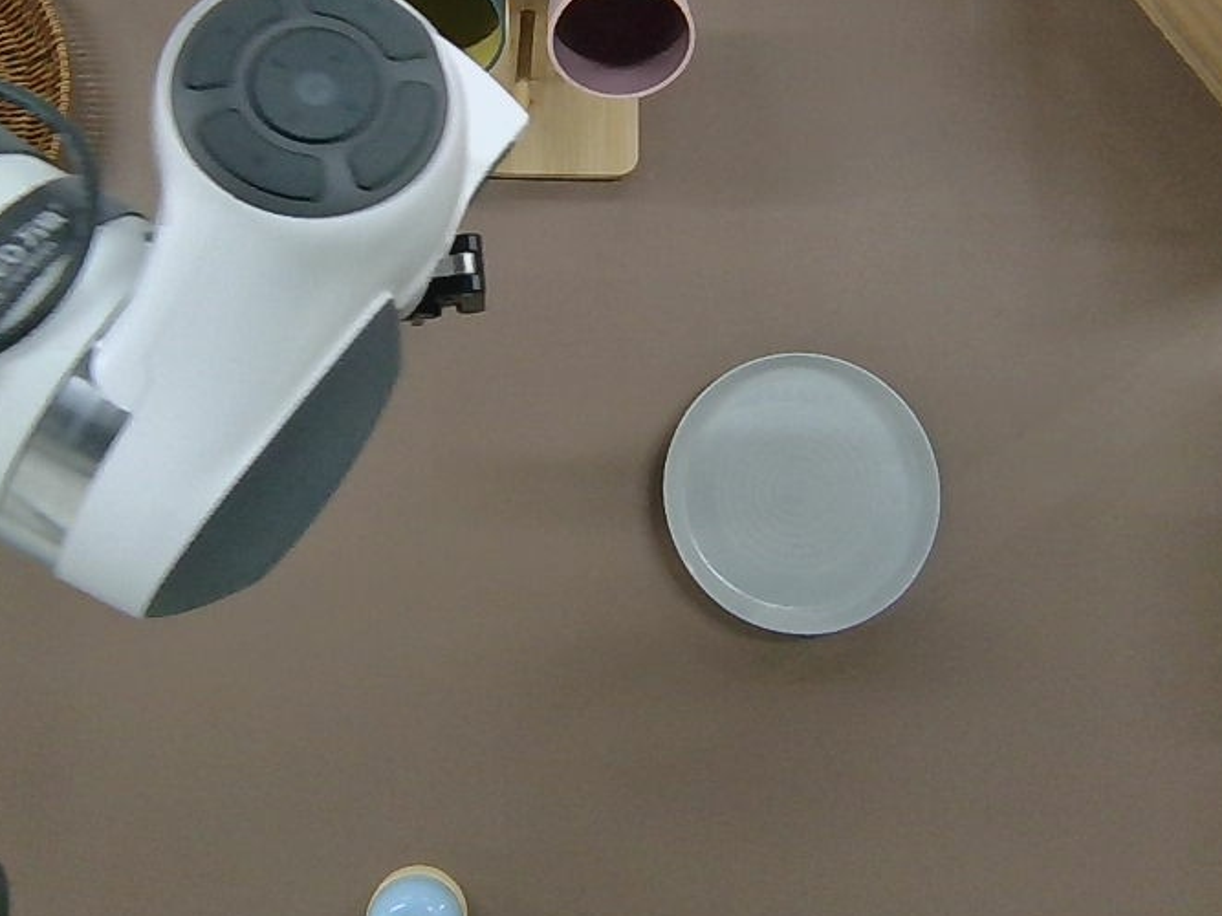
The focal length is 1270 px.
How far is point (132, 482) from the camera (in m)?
0.315
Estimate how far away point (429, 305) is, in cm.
59.8
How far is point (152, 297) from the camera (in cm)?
30.9
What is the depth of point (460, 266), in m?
0.557
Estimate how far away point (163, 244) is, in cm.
30.7
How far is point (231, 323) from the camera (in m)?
0.310
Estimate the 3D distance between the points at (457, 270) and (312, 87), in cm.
25.2
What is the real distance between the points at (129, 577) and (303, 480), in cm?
5.0
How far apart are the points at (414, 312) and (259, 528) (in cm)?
26.5
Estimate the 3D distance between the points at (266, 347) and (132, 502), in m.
0.051
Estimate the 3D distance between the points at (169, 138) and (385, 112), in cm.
5.1
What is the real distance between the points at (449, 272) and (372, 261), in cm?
23.3
